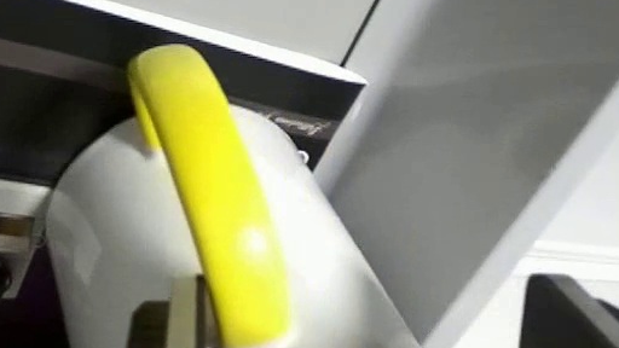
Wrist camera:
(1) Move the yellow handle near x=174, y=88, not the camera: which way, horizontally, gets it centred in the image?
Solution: Right.
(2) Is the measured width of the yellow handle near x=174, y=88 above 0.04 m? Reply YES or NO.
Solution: NO.
